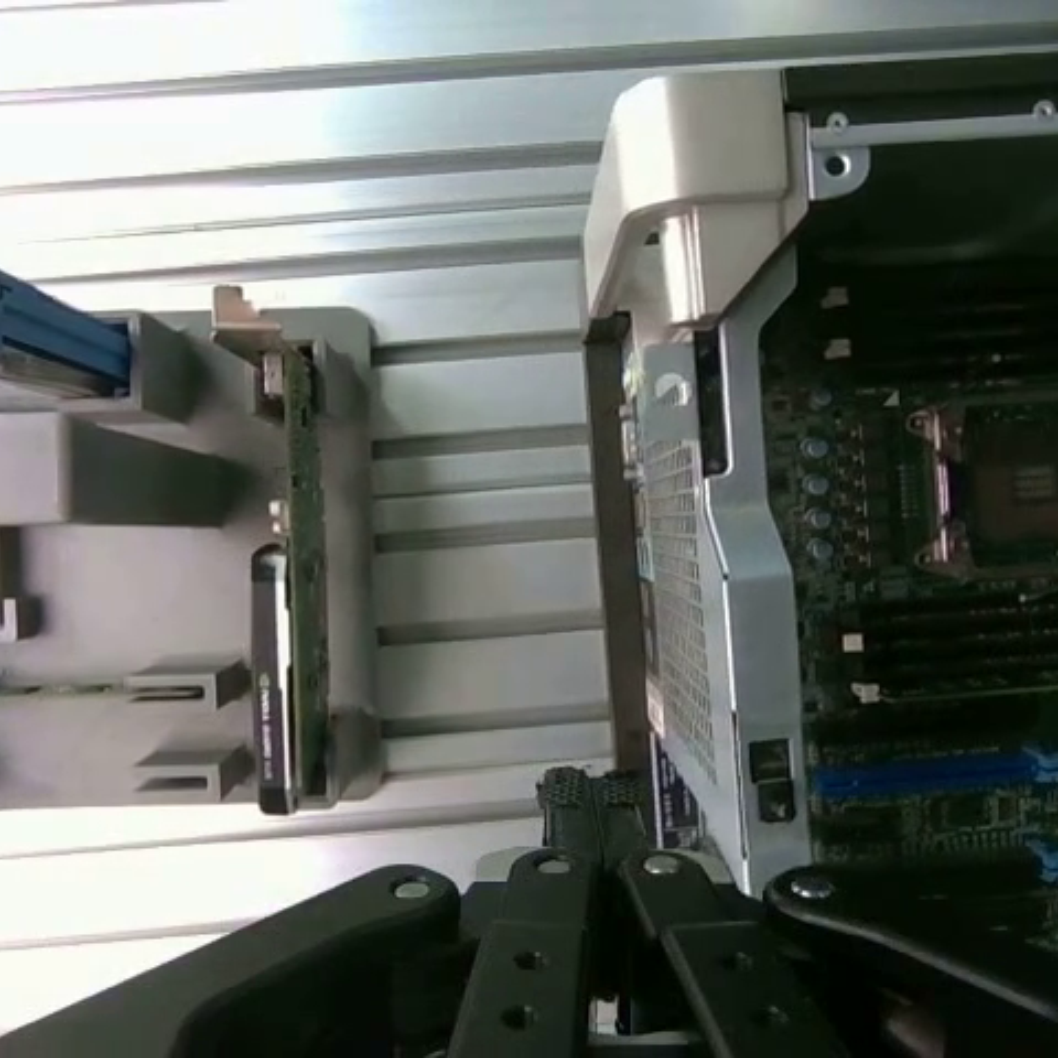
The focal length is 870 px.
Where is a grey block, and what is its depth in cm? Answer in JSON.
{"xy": [45, 468], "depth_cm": 22.3}
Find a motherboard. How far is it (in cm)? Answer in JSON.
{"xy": [1010, 441], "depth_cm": 35.4}
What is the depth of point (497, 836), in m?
0.374
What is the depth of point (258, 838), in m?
0.374
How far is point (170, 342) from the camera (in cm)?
34.9
